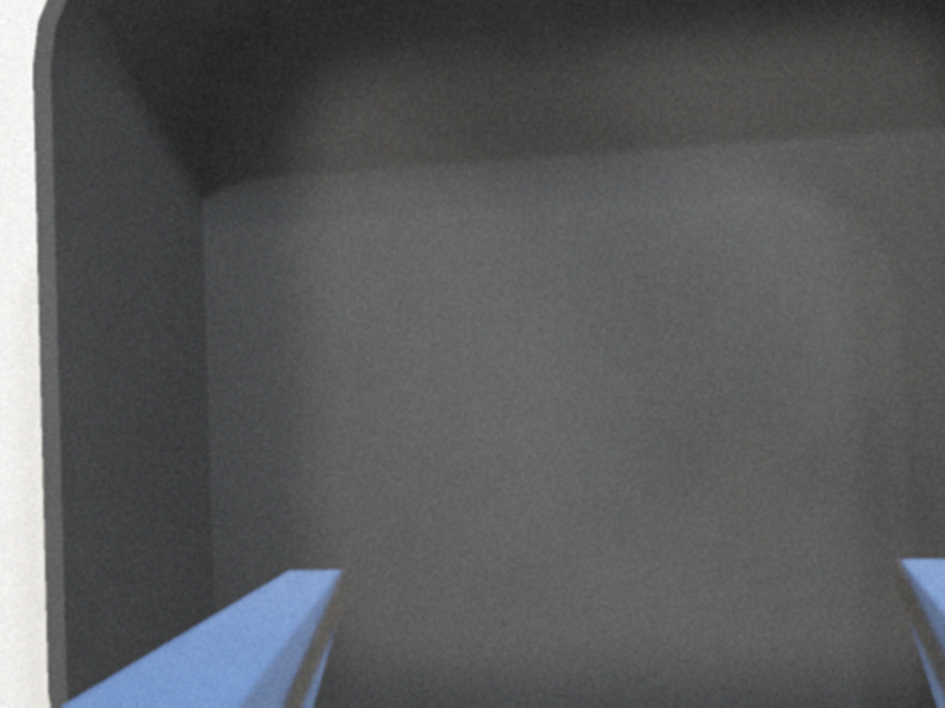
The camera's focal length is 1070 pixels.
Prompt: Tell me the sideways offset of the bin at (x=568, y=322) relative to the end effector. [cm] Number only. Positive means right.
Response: -1.3

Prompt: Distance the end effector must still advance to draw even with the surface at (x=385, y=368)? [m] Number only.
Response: 0.135

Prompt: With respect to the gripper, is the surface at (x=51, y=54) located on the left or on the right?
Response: left

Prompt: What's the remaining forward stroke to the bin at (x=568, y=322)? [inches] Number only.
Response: 5.2

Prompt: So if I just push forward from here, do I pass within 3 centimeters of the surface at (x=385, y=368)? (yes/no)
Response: No.

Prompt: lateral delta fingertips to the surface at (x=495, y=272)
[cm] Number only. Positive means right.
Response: -3.2

